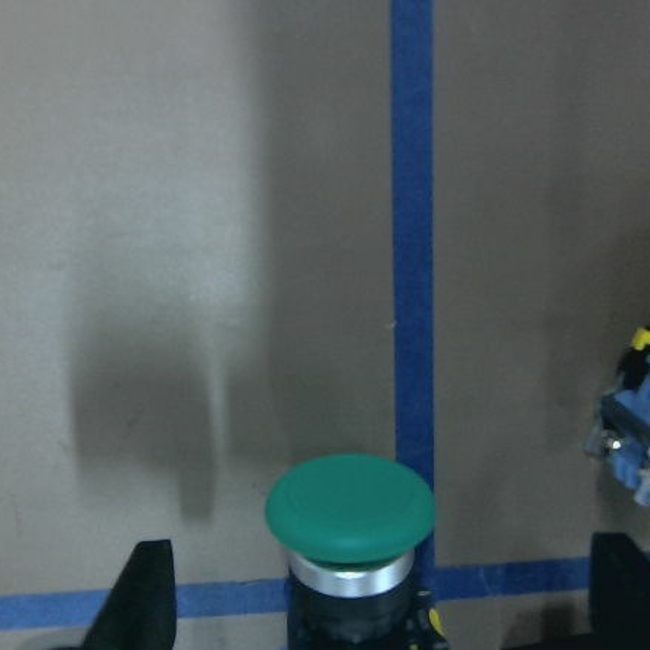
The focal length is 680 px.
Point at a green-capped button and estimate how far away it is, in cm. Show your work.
Pixel: (340, 508)
Edges: (266, 508), (434, 508)
Size in the image = 434 - 266 = 168 px
True size ≈ 3.7 cm
Depth = focal length * true size / size in the image = 680 * 3.7 / 168 = 15.0 cm
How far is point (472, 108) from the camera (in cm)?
16.0
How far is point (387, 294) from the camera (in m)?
0.166
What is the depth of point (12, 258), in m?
0.156
